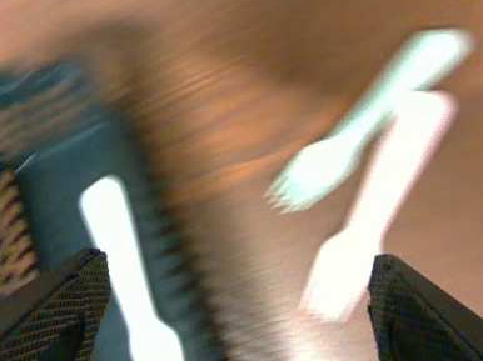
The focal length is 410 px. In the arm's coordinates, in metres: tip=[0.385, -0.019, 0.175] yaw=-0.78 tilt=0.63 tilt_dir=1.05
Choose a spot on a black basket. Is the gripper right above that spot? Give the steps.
Black basket: at (21, 141)
Spot straight below the gripper: (289, 233)
Offset right in the image ≈ -0.185 m
Offset up in the image ≈ 0.062 m
Image right, in the arm's axes = (cos(yaw), sin(yaw)) = (cos(-0.78), sin(-0.78)) = (0.711, -0.703)
Image up, in the arm's axes = (-sin(yaw), cos(yaw)) = (0.703, 0.711)
Move = offset right * image right + offset up * image up = -0.185 * (0.711, -0.703) + 0.062 * (0.703, 0.711) = (-0.088, 0.174) m
Target = tip + move = (0.385, -0.019) + (-0.088, 0.174) = (0.297, 0.155) m
Distance to move = sqrt((-0.088)^2 + 0.174^2) = 0.195 m
Lined up (within 0.02 m)? 0.195 >= 0.02, so no
